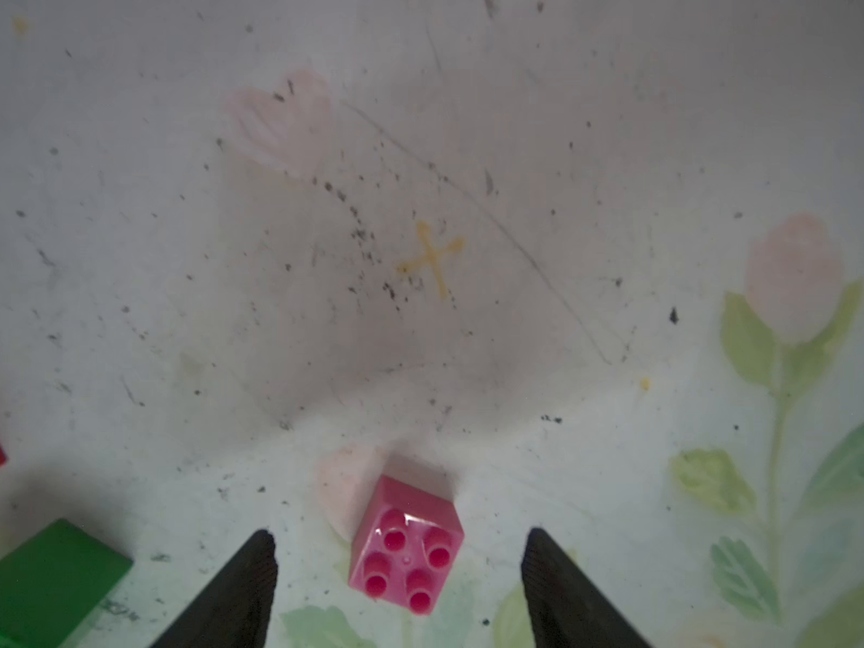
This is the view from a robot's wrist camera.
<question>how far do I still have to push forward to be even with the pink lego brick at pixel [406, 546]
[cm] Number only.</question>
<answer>2.0</answer>
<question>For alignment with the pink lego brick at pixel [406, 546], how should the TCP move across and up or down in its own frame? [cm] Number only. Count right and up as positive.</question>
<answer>0.2, -2.8</answer>
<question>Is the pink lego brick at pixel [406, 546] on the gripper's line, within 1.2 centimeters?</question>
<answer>no</answer>
